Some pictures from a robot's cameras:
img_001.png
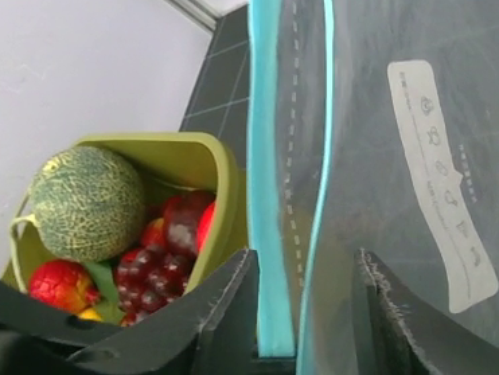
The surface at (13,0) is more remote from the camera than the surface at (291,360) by 564 mm.
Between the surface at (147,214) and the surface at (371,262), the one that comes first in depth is the surface at (371,262).
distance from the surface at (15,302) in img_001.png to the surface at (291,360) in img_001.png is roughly 93 mm
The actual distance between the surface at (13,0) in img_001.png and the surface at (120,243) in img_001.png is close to 406 mm.
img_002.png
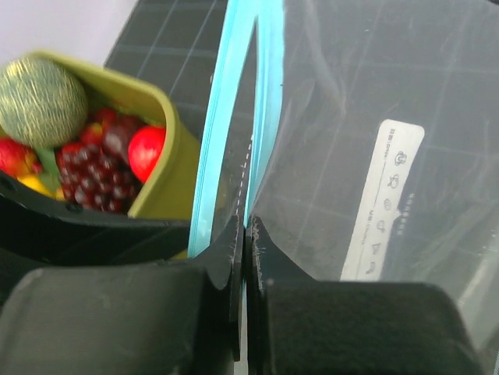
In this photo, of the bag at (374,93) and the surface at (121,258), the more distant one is the bag at (374,93).
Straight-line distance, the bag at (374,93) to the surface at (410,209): 163 mm.
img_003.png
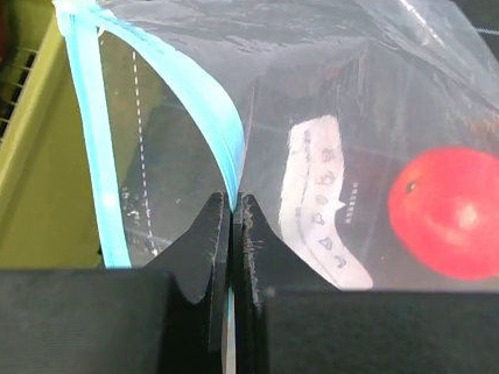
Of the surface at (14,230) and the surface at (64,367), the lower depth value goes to the surface at (64,367).
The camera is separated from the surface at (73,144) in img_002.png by 454 mm.
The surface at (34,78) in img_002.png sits 386 mm from the camera.
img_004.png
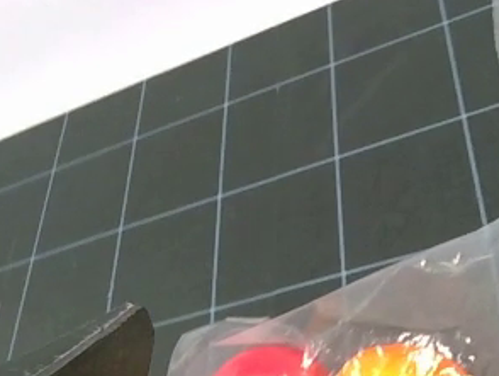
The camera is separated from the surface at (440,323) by 399 mm.
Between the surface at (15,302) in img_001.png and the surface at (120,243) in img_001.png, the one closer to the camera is the surface at (15,302) in img_001.png.
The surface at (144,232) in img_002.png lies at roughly 176 mm from the camera.
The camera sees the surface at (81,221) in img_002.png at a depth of 155 mm.
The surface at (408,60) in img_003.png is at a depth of 338 mm.
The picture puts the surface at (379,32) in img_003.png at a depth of 345 mm.
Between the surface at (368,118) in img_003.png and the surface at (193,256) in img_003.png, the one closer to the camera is the surface at (193,256) in img_003.png.
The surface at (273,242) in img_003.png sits 102 mm from the camera.
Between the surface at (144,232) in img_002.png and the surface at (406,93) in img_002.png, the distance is 372 mm.
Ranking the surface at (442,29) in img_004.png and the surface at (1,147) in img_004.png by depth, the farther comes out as the surface at (1,147) in img_004.png.
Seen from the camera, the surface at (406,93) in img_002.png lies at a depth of 393 mm.
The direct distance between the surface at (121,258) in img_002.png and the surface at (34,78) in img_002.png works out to 341 mm.
